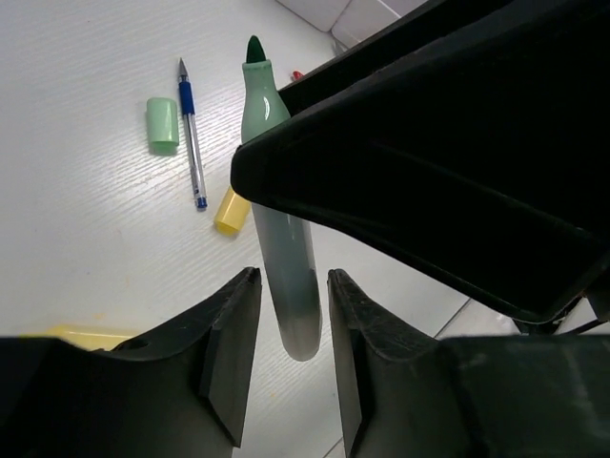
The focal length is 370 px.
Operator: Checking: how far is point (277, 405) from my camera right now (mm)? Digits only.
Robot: 318
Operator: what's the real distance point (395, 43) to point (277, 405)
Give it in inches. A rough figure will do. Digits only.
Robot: 12
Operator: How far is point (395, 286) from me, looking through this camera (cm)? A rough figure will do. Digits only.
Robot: 38
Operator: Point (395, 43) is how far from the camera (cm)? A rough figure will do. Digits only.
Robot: 9
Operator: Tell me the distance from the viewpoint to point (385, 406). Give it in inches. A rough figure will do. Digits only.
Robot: 2
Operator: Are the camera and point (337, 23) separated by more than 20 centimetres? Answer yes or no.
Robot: yes
